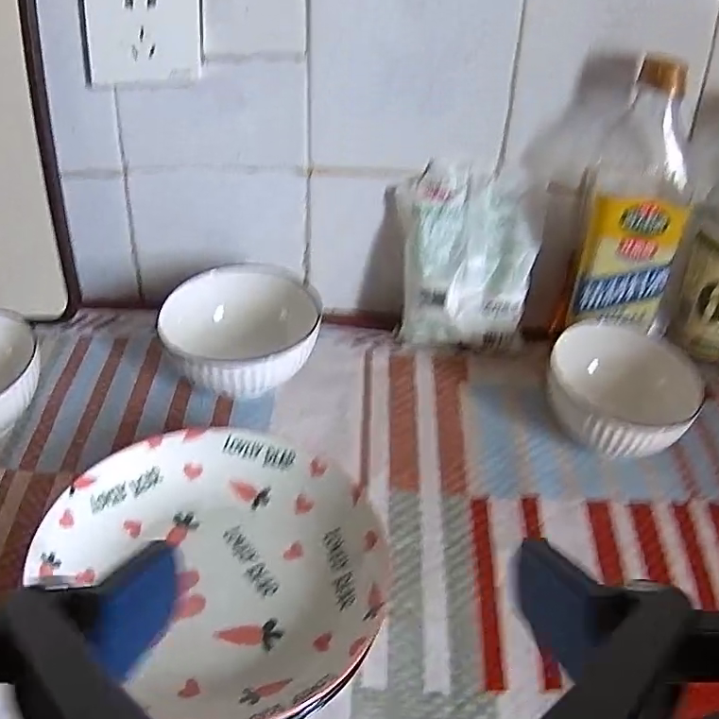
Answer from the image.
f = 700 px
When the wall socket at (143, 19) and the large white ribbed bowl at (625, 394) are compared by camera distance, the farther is the large white ribbed bowl.
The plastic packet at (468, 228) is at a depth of 52.5 cm.
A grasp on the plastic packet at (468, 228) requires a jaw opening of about 10.5 cm.
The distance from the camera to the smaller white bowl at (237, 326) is 53.7 cm.
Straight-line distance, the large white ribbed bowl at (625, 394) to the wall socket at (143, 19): 45.2 cm.
